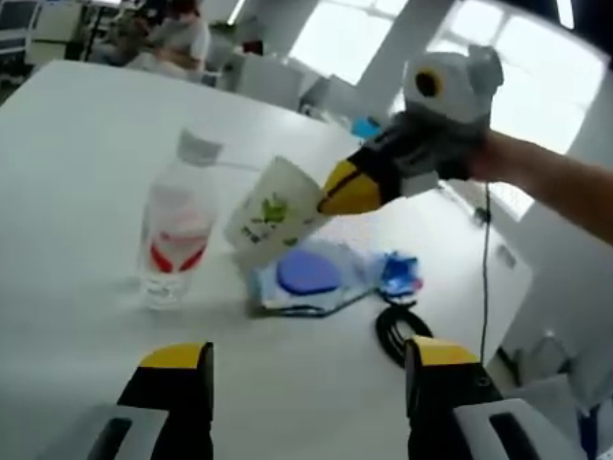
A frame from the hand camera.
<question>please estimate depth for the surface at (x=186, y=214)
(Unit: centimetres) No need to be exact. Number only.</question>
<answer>19</answer>
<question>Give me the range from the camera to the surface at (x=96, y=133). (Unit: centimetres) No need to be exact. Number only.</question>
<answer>40</answer>
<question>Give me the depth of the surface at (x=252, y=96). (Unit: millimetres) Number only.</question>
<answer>1583</answer>
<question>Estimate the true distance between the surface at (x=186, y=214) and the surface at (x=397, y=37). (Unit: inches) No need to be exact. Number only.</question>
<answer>136</answer>
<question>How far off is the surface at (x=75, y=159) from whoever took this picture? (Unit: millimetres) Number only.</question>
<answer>331</answer>
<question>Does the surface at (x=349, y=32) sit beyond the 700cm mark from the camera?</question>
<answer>No.</answer>
